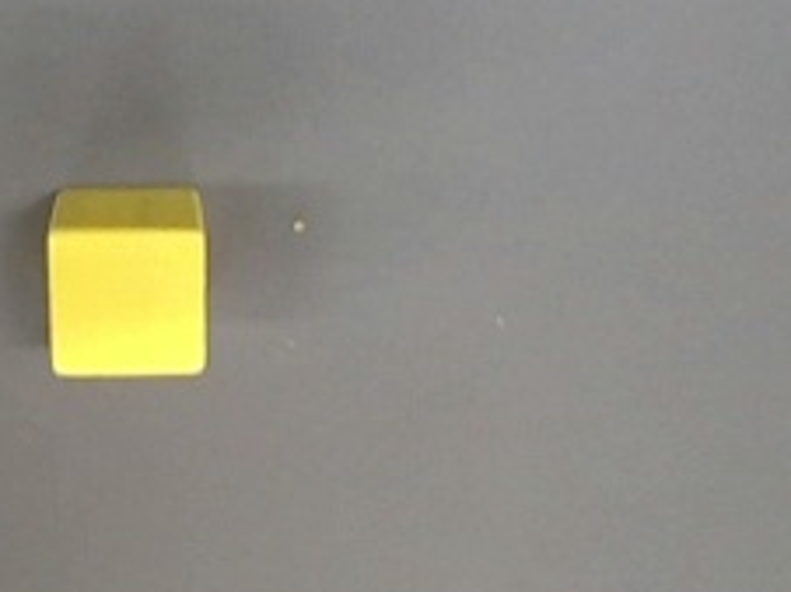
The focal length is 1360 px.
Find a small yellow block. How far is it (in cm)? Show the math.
Pixel: (127, 250)
Edge pixels: (127, 190), (127, 376)
Apparent span = 376 − 190 = 186 px
Physical span ≈ 6.2 cm
Distance from the camera = focal length × physical span / apparent span = 1360 × 6.2 / 186 = 45.3 cm
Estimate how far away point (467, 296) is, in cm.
48.2
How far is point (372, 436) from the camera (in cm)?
49.6
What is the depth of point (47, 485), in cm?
49.8
